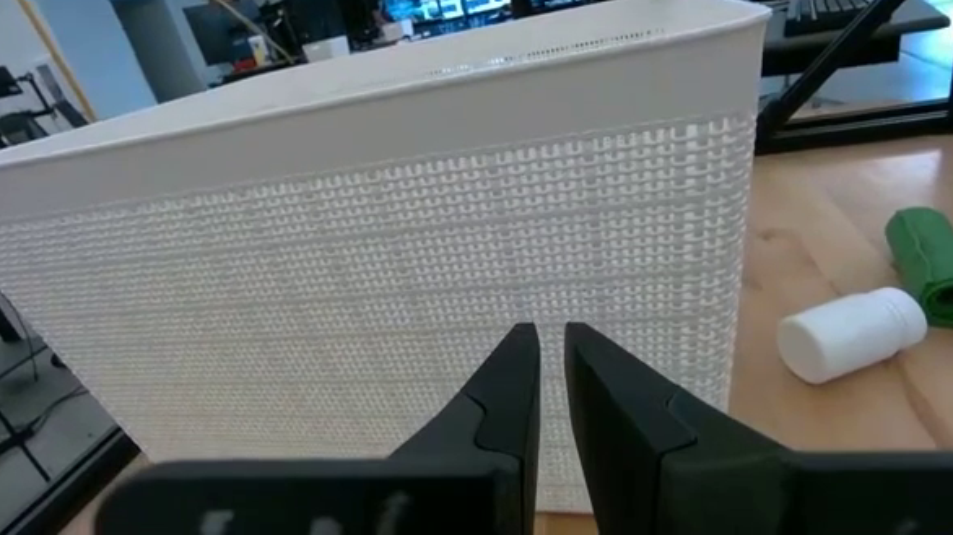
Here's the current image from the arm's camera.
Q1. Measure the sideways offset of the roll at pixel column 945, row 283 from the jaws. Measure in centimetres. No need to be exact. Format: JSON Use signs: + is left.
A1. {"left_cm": -25}

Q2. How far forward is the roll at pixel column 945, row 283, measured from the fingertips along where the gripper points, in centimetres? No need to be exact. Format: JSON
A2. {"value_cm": 19}

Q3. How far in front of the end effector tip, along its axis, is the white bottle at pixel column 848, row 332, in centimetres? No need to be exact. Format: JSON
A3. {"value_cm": 16}

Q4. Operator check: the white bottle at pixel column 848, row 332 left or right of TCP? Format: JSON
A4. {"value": "right"}

